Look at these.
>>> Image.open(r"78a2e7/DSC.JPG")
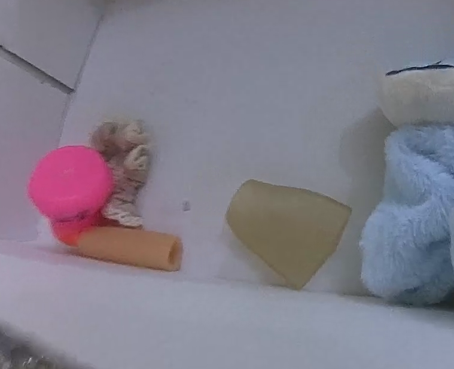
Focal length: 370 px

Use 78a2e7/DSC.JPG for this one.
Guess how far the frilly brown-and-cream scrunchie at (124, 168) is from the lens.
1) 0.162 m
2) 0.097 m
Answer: 1) 0.162 m
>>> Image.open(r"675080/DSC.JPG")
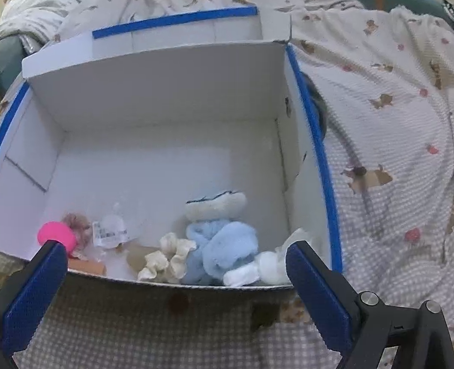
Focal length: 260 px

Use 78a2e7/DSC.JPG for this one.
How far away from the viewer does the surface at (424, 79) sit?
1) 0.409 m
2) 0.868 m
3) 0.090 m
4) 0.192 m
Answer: 3) 0.090 m
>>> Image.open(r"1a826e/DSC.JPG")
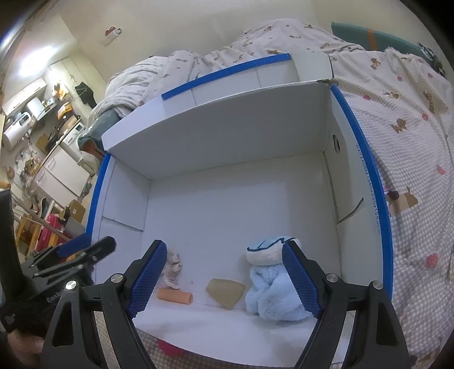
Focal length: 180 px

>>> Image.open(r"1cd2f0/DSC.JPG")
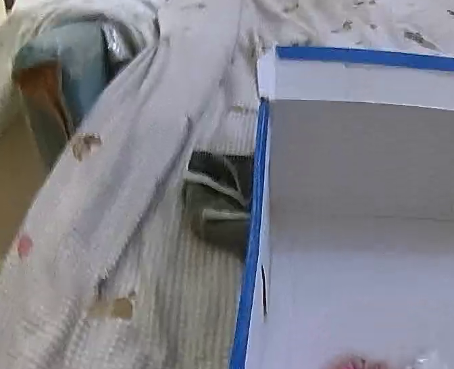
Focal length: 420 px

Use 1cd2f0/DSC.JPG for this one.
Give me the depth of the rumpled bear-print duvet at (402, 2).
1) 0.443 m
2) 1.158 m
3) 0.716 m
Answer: 2) 1.158 m
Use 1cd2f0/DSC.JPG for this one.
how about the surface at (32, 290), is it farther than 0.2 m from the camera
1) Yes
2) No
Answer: 1) Yes
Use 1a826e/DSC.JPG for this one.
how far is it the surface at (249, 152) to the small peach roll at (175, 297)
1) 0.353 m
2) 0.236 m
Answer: 2) 0.236 m
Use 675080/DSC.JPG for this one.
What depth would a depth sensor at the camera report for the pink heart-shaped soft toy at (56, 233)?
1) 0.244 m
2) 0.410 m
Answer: 1) 0.244 m
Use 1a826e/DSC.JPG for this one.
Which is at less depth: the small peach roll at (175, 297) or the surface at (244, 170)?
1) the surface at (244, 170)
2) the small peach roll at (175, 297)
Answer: 2) the small peach roll at (175, 297)
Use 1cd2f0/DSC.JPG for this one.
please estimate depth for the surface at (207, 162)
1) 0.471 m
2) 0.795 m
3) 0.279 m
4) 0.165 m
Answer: 1) 0.471 m
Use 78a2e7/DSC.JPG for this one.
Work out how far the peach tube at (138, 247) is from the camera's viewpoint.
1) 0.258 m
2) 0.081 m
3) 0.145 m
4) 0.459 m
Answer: 3) 0.145 m
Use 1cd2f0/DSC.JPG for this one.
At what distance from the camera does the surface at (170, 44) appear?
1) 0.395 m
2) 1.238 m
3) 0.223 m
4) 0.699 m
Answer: 4) 0.699 m
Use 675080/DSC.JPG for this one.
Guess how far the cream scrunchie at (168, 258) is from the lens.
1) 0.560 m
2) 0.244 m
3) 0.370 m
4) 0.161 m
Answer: 2) 0.244 m
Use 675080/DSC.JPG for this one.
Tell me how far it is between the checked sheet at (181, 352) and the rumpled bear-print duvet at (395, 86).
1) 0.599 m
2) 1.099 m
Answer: 1) 0.599 m
